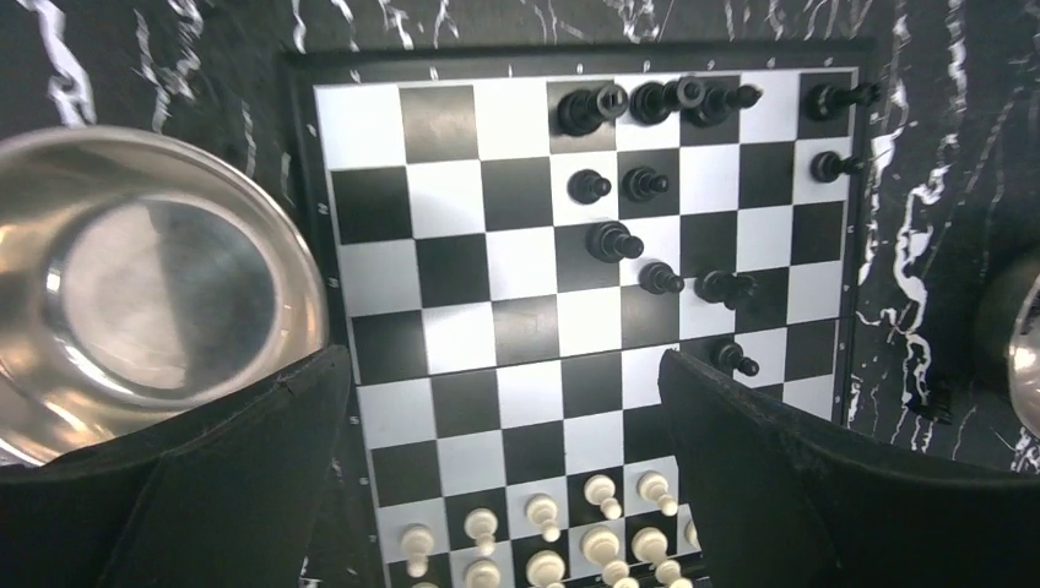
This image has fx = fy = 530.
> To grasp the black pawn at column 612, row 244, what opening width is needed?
~26 mm
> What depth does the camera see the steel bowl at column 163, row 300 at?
~229 mm
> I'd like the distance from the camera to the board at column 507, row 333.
~251 mm
